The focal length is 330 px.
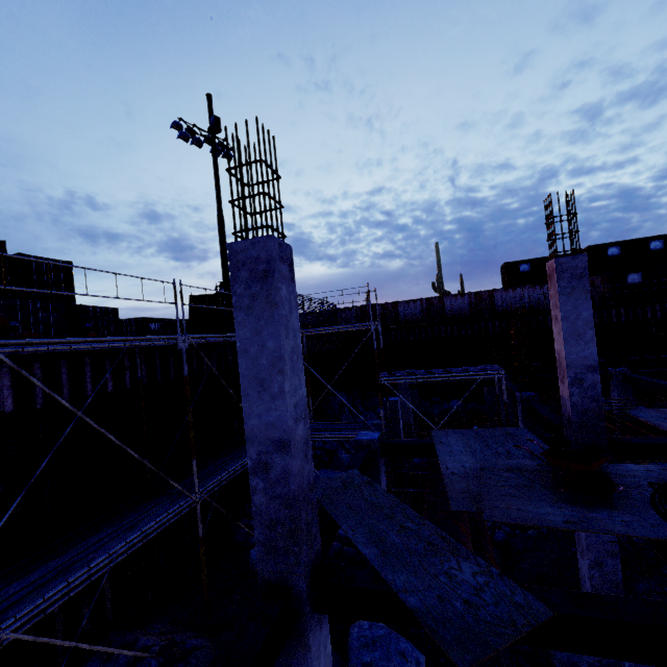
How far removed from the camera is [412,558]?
4172mm

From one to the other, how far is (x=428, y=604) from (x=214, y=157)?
1757cm

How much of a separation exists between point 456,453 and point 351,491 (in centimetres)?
276

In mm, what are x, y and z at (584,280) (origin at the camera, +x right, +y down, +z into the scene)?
(5461, -1147, 7266)

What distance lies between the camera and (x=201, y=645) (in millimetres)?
7164

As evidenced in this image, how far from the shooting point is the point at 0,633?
4.53m

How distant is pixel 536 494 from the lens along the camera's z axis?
527cm

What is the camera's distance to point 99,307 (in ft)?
60.7

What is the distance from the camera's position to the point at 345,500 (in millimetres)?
5809

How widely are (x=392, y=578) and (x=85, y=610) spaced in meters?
7.38

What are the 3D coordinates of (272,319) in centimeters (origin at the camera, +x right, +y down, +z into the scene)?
(-72, -17, 394)

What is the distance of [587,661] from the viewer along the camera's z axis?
6.98 meters

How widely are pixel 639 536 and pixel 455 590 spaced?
248cm

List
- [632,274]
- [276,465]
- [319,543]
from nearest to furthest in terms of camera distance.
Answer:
[276,465], [319,543], [632,274]

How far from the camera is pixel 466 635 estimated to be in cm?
306

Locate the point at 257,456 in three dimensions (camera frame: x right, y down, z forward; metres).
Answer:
(-0.91, 1.49, 4.03)

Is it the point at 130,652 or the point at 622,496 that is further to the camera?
the point at 130,652

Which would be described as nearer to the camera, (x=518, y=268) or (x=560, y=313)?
(x=560, y=313)

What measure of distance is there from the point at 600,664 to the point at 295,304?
32.0ft

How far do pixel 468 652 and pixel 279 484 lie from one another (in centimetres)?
231

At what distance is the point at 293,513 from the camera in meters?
3.90

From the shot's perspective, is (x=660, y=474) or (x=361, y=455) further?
(x=361, y=455)

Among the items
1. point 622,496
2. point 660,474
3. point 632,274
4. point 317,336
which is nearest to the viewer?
point 622,496
